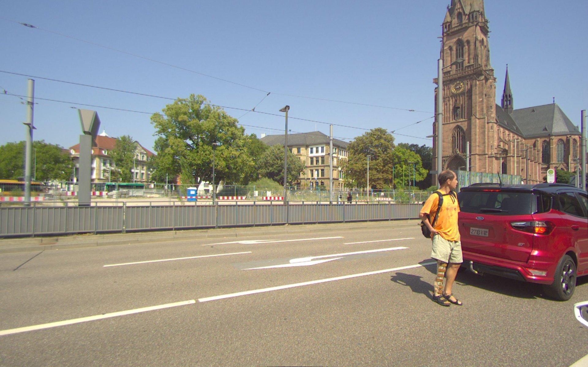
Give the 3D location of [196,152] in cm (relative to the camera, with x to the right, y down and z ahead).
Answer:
(-1912, -623, 5790)

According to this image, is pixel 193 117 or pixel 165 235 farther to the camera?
pixel 193 117

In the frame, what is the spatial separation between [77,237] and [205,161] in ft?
181

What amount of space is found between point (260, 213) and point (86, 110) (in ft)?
20.9

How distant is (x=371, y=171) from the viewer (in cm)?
7742

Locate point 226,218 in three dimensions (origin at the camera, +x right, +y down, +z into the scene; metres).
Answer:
(-2.52, 1.14, 10.84)

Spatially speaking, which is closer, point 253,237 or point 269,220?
point 253,237

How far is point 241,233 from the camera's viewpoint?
10.4m

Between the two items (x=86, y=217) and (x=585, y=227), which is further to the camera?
(x=86, y=217)

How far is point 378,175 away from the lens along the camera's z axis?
3039 inches

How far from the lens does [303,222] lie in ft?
40.2

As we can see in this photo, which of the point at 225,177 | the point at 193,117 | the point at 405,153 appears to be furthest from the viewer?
the point at 405,153

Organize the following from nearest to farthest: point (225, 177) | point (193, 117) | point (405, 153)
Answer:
point (193, 117) → point (225, 177) → point (405, 153)

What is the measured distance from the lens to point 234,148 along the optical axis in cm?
6681

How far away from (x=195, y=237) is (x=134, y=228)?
1.99 meters

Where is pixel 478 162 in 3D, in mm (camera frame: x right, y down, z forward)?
(46762, -5666, 77276)

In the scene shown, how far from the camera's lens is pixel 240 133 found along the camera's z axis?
230 ft

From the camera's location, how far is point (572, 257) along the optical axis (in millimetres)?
4542

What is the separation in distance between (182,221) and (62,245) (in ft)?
10.6

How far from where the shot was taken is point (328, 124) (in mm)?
26109

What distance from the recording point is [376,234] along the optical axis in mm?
10598

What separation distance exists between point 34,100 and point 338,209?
17.1 metres

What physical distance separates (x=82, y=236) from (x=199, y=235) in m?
3.18
